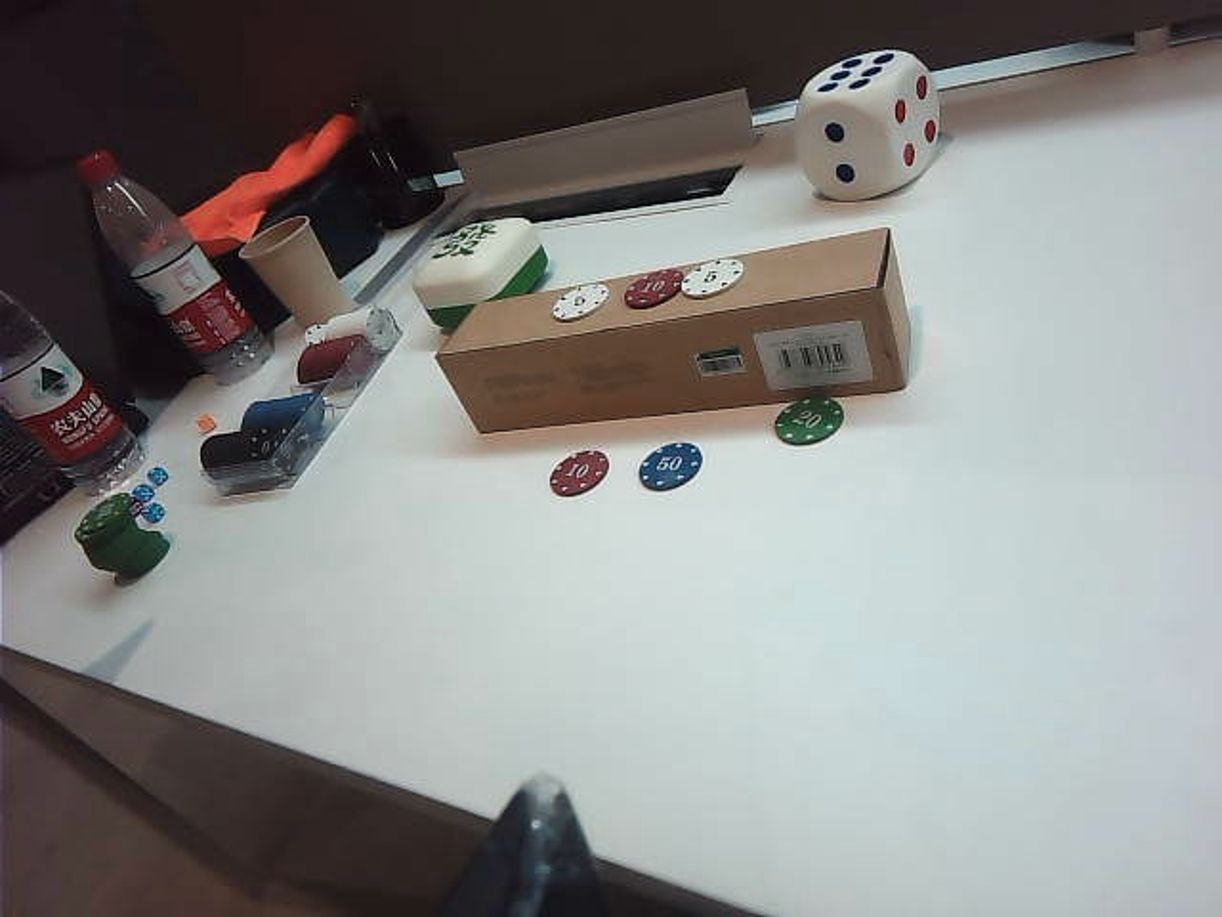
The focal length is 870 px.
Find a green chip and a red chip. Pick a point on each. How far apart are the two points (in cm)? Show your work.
Green chip: at (808, 421), depth ≈ 48.4 cm
Red chip: at (655, 287), depth ≈ 52.7 cm
Offset in the image plane ≈ 11.8 cm
Depth offset = 52.7 - 48.4 = 4.3 cm
Distance = sqrt(offset in the image plane^2 + depth offset^2) = sqrt(11.8^2 + 4.3^2) = 12.6 cm
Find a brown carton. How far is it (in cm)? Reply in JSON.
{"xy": [812, 319], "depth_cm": 46.6}
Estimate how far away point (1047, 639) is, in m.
0.336
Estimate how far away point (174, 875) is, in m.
1.250
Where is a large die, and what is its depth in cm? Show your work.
Position in the image: (867, 113)
Edges: (867, 54), (867, 197)
Span in pixels = 197 - 54 = 143 px
Real span ≈ 10.3 cm
Distance = focal length * real span / span in pixels = 870 * 10.3 / 143 = 62.7 cm
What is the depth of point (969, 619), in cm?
35.6
